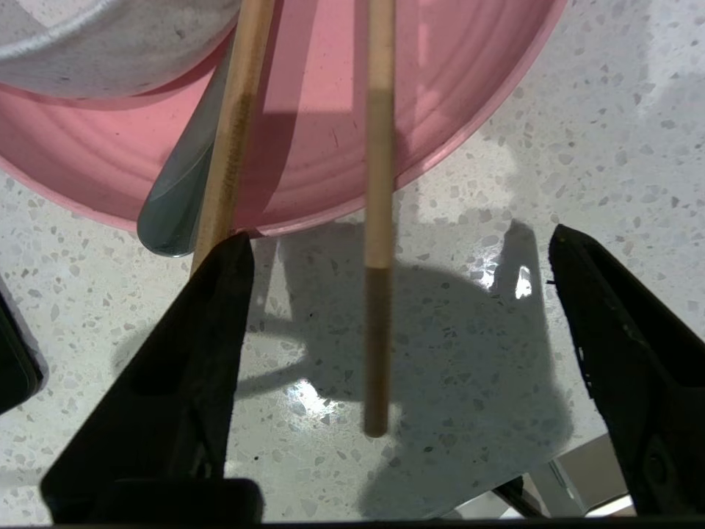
The speckled countertop near (x=631, y=183) has a depth from the camera of 0.145m.
The straight-line distance between the pale-pink plate near (x=308, y=139) and the silver spoon near (x=175, y=202) is 0.047m.
Measured from the camera, the farther of the pale-pink plate near (x=308, y=139) and the silver spoon near (x=175, y=202) is the pale-pink plate.
From the speckled countertop near (x=631, y=183) to the spot at (x=273, y=175) it is 0.112m.
Measured from the camera, the spot at (x=273, y=175) is 0.150m away.
From the spot at (x=316, y=127) to the spot at (x=399, y=505) it is 0.127m.
From where the picture was taken, the spot at (x=316, y=127) is about 0.151m away.
